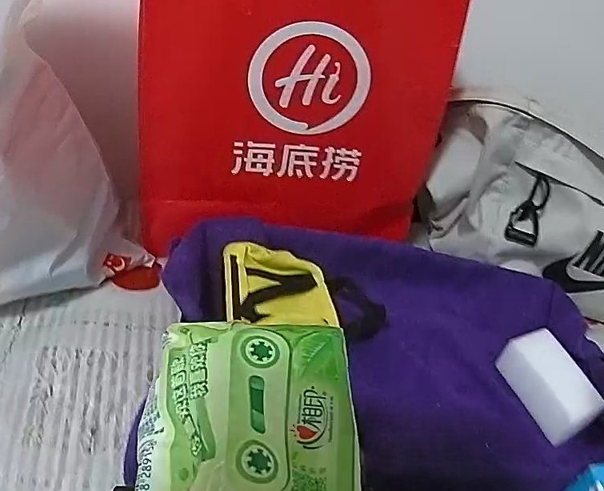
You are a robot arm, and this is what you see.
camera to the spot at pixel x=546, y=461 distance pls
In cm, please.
28.4 cm
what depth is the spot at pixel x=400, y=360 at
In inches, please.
13.1 in
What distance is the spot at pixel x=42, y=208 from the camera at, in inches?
10.8 in
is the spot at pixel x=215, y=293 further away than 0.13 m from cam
yes
